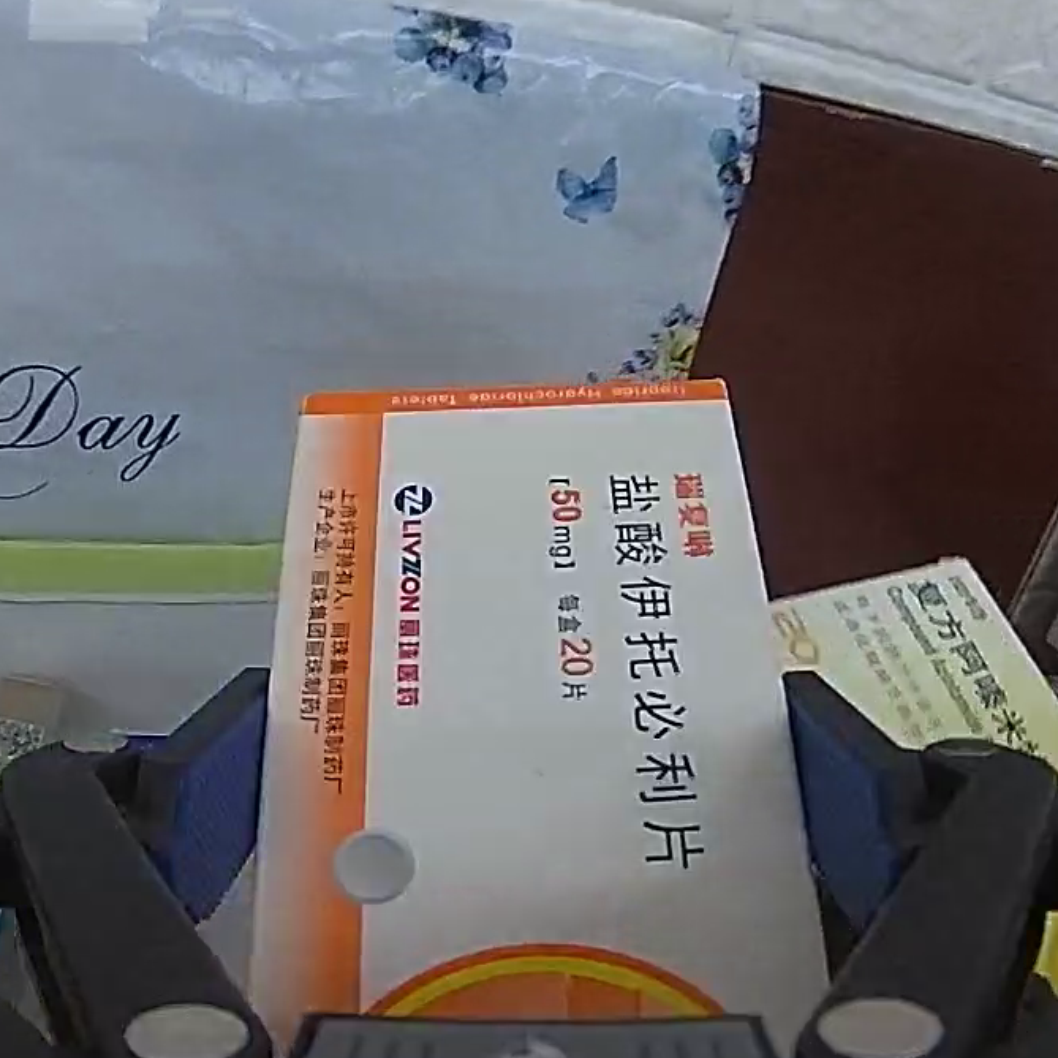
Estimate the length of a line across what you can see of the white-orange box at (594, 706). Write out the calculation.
Physical span: about 6.3 cm
Opposite edges: (269, 715), (784, 702)
Span in the image = sqrt((784 - 269)^2 + (715 - 702)^2) = 515 px
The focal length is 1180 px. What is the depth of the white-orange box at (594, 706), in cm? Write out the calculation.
Depth = focal length * physical span / span in the image = 1180 * 6.3 / 515 = 14.4 cm
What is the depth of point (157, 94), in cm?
26.8
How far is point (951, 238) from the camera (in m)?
0.379
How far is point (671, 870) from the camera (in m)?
0.126
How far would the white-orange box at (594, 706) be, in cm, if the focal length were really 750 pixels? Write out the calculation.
Depth = focal length * physical span / span in the image = 750 * 6.3 / 515 = 9.2 cm
